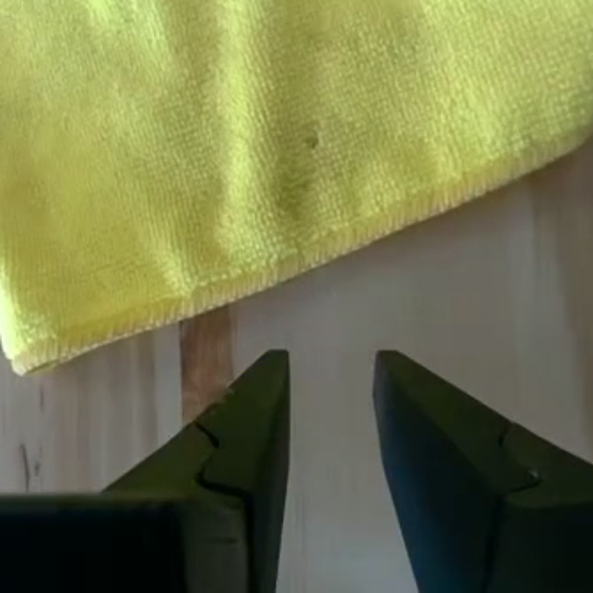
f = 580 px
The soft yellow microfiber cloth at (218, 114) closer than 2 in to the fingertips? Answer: no
